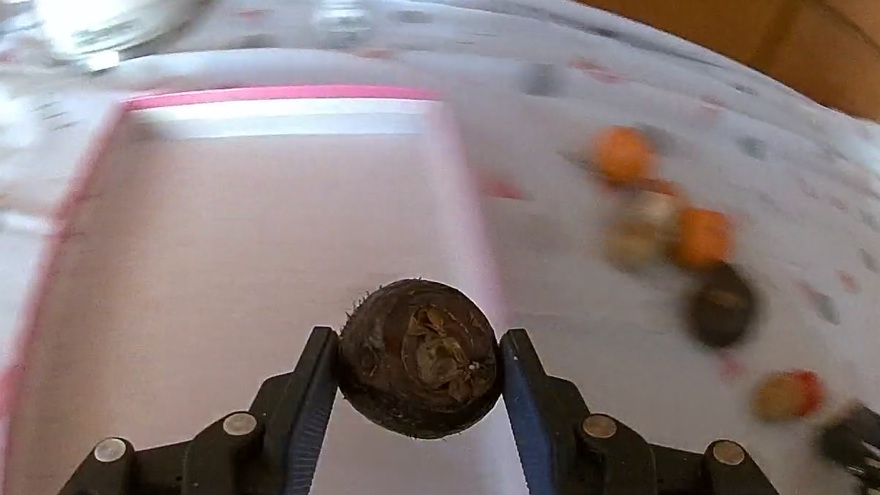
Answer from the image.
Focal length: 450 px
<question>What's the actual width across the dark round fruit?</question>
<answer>0.040 meters</answer>
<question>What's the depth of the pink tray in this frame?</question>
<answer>0.198 meters</answer>
